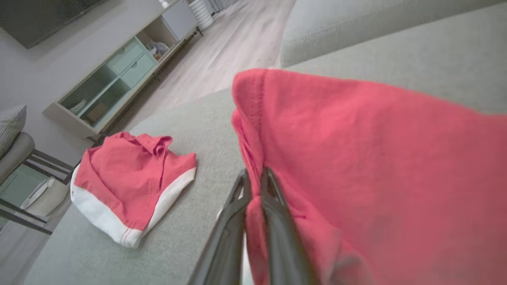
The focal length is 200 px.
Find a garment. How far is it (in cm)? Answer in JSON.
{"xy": [131, 176], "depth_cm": 24.4}
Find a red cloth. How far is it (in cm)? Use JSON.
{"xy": [384, 157], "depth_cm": 10.1}
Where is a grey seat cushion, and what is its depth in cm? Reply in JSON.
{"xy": [330, 24], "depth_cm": 40.2}
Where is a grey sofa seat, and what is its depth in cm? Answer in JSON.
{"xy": [449, 61], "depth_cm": 15.7}
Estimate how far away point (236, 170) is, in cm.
19.6
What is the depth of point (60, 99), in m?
1.466
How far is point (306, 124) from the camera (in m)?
0.107
